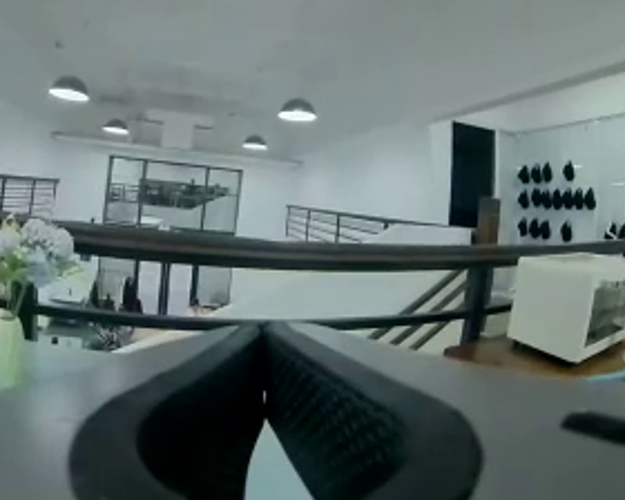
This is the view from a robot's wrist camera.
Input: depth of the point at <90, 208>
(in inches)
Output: 241.5
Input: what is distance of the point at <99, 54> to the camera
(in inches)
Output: 141.1
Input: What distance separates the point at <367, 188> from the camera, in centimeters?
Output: 525.8
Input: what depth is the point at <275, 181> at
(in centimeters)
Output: 752.7
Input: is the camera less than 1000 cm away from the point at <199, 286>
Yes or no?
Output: Yes.
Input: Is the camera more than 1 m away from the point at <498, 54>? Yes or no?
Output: Yes.
